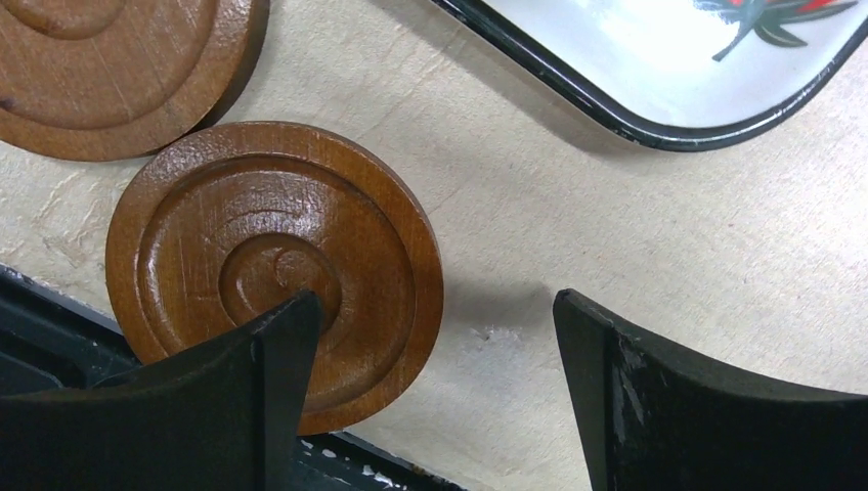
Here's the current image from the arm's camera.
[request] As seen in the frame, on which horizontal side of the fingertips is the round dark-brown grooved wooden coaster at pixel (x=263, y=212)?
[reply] Left
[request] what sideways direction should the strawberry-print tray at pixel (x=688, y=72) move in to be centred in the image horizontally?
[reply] Left
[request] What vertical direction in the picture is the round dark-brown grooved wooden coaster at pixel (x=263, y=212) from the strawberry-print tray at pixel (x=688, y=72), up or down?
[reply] Down
